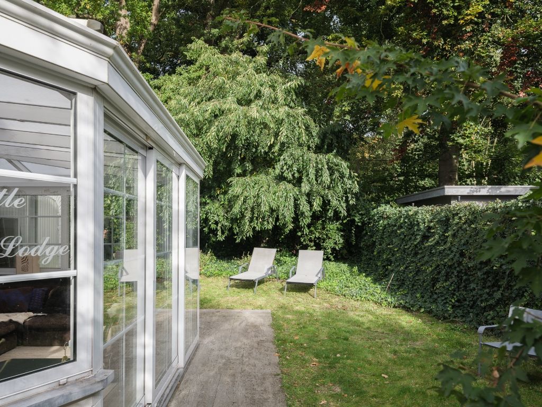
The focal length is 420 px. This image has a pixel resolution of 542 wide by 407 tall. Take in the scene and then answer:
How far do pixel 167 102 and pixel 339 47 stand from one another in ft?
40.6

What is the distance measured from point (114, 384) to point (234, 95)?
954 centimetres

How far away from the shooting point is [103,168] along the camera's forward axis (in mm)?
2152

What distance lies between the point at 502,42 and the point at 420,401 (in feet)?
27.4

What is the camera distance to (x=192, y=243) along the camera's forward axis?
5297mm

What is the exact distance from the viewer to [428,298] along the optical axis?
297 inches

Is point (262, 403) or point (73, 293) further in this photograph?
point (262, 403)

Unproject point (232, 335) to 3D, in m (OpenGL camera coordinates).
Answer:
(-0.55, -1.88, -6.00)

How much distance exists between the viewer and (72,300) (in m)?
1.90

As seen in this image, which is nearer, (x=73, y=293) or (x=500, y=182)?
(x=73, y=293)

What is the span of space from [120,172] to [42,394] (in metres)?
1.34

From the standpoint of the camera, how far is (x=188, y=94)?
1205 cm

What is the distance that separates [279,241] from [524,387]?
9241mm

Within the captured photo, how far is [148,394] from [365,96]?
2.83 m

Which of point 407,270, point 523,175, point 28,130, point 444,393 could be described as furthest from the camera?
point 523,175

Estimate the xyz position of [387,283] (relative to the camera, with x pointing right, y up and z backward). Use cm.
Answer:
(254, -173, -916)

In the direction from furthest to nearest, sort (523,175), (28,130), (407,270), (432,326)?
(523,175), (407,270), (432,326), (28,130)

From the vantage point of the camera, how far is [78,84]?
6.30ft

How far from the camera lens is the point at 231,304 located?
816cm

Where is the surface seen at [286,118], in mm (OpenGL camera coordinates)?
(398, 2163, -10742)

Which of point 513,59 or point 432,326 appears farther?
point 513,59

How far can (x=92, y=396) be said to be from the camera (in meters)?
1.91

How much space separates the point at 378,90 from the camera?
1491 millimetres
